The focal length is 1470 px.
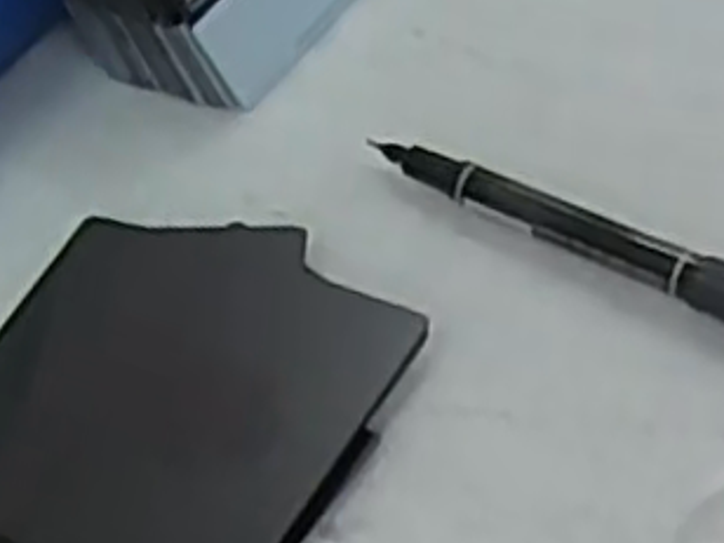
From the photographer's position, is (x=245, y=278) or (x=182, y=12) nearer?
(x=245, y=278)

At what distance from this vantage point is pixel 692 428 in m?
0.30

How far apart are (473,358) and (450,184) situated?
0.168 feet

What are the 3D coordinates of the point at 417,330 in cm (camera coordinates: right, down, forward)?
(1.2, 1.3, 31.3)

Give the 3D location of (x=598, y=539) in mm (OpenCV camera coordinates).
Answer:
(46, 52, 281)

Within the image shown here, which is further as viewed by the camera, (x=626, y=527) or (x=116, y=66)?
(x=116, y=66)

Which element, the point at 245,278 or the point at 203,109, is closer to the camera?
the point at 245,278

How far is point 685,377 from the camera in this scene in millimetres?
305

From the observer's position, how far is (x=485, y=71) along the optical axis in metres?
0.39

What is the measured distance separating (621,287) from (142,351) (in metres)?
0.11

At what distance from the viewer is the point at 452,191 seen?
13.63 inches

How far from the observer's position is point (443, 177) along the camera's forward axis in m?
0.35

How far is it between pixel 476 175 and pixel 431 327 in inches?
1.68

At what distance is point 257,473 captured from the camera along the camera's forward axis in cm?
29.0

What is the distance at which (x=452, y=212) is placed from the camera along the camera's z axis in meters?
0.34

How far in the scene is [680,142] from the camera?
1.164 feet

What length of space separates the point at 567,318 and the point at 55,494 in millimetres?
114

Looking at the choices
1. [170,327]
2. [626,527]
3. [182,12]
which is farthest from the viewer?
[182,12]

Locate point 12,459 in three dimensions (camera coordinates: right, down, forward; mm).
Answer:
(-71, 38, 300)

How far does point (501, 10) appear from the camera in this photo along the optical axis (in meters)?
0.40

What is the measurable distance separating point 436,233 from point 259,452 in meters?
0.08

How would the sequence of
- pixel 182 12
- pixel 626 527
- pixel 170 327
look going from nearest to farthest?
pixel 626 527 < pixel 170 327 < pixel 182 12
